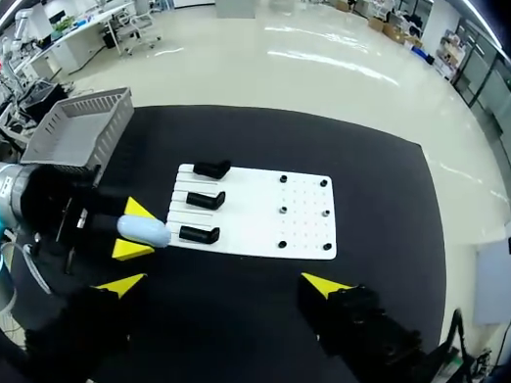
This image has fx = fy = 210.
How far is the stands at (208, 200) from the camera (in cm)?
35.4
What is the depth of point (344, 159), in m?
0.39
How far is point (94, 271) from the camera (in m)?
0.32
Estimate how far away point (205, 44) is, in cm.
205.9
